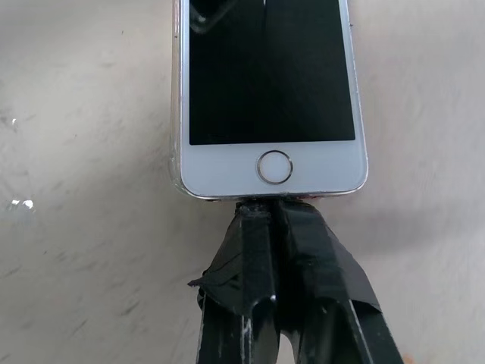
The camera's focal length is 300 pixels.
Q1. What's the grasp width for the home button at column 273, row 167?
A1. approx. 1.0 cm

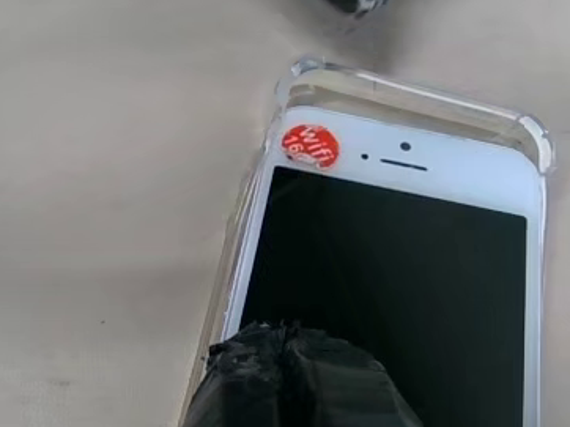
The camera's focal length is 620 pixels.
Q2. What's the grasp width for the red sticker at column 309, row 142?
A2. approx. 1.1 cm

